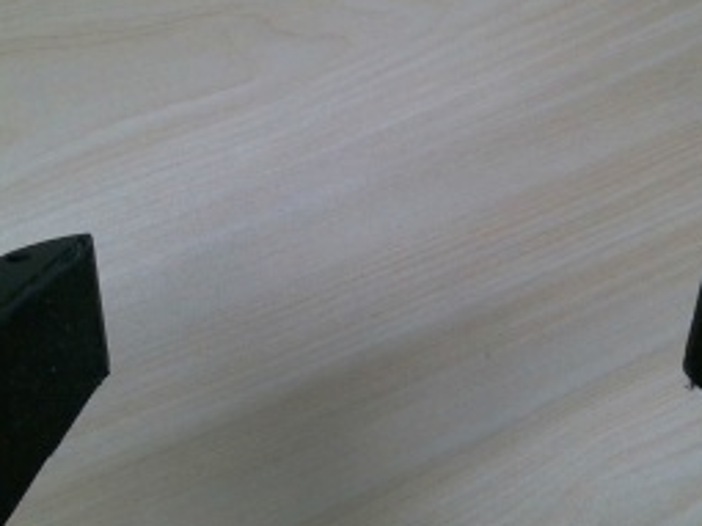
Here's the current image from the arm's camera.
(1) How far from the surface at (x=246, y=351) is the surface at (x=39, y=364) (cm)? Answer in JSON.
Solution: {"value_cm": 8.4}
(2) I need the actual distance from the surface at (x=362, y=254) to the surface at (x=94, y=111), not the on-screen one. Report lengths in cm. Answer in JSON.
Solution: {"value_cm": 9.2}
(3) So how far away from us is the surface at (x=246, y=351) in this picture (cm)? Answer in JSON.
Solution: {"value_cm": 16.3}
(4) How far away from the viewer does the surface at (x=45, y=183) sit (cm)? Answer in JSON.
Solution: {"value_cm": 17.2}
